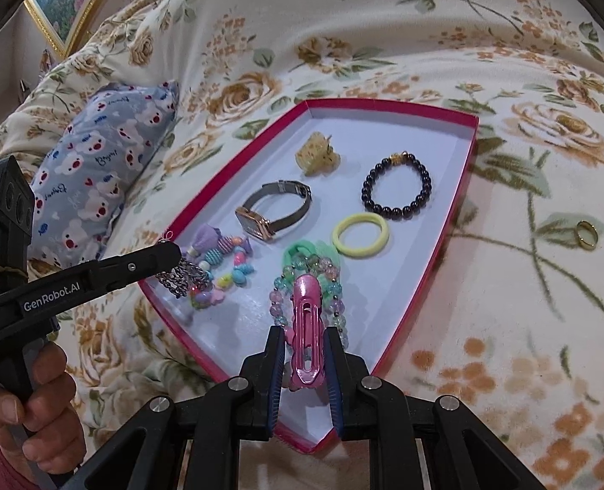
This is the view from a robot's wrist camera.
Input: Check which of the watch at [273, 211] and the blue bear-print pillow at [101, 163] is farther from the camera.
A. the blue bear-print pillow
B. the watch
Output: A
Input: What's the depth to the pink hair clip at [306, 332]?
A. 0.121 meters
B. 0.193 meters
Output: A
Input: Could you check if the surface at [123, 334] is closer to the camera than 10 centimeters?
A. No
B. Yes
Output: A
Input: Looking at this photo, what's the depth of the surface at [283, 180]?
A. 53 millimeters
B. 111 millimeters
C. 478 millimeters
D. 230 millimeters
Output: D
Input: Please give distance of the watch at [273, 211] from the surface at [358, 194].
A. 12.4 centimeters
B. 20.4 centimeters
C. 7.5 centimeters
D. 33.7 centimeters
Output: C
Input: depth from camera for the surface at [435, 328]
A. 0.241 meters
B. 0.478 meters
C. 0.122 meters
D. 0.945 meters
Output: C
